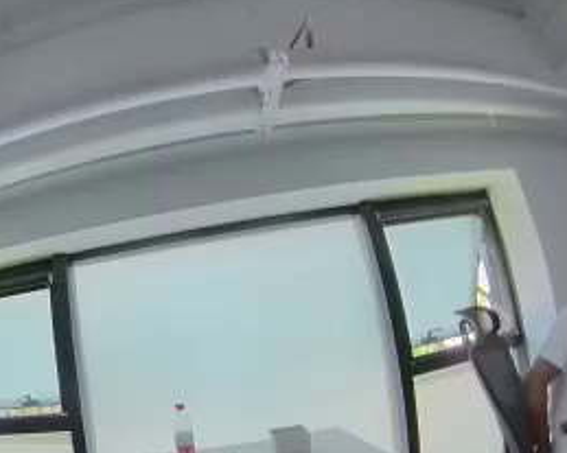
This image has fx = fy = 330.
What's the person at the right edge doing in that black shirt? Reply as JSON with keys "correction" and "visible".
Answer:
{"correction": "the shirt is white, not black", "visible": "only part of the torso and an arm hanging down, so the activity isn't clear"}
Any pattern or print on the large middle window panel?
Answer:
No, it looks plain and pale with no visible pattern.
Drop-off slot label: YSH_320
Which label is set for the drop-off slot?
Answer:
The drop-off slot label is YSH_320.
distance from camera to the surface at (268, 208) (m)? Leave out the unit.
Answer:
1.70
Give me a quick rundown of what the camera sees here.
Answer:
It's an indoor view tilted up toward a pale ceiling with long white pipes, above a wide dark-framed window with a big pale central pane. A bottle stands near the bottom of the frame. At the right edge there's a dark chair-like backrest and part of a person's arm in a white top.
